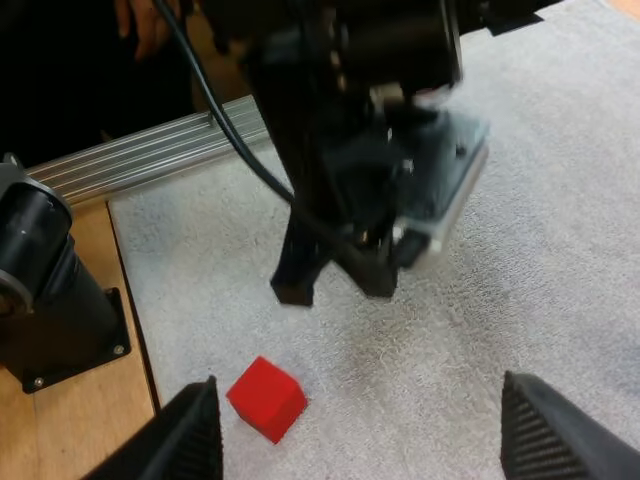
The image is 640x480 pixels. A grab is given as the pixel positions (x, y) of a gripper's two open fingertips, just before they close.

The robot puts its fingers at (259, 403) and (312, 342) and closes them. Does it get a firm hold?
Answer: No

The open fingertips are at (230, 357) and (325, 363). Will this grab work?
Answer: No

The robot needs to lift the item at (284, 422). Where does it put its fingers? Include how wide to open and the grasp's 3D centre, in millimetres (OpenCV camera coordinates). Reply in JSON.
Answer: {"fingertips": [[230, 452], [307, 369]], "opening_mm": 84, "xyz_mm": [-42, 121, 460]}

